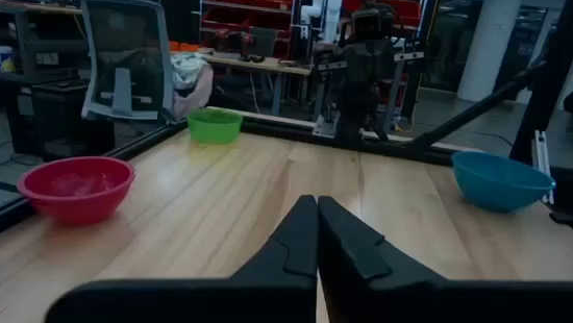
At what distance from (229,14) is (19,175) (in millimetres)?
2456

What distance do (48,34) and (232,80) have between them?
174.9 cm

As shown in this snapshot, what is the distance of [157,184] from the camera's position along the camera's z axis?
50.9cm

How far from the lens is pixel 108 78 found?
74.91 inches

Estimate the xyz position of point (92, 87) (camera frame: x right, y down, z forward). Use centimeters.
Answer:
(-110.4, -42.4, 191.9)

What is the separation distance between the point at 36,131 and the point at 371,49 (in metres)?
2.588

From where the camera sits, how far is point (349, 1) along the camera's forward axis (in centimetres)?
264.1

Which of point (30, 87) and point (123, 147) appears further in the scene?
point (30, 87)

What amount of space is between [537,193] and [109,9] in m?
2.043

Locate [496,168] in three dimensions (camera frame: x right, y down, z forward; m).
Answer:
(0.395, 0.013, 0.623)

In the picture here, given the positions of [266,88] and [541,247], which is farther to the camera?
[266,88]

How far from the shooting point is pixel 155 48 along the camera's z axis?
1.861m

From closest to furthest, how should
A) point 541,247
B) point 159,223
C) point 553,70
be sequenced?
point 159,223 → point 541,247 → point 553,70

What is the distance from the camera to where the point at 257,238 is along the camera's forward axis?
41.4 centimetres

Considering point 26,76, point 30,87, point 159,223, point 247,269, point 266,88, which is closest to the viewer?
point 247,269

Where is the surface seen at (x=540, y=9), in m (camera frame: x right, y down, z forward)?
(3.317, -1.982, 4.260)

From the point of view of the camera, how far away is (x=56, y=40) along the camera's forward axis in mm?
3176

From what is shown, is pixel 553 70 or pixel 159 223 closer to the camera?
pixel 159 223

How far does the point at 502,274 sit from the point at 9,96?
2937 millimetres

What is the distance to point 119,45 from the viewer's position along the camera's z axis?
185.9 centimetres

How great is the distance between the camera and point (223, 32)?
10.105ft

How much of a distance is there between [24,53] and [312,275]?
370.9 centimetres

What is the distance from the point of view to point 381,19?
55.5 cm
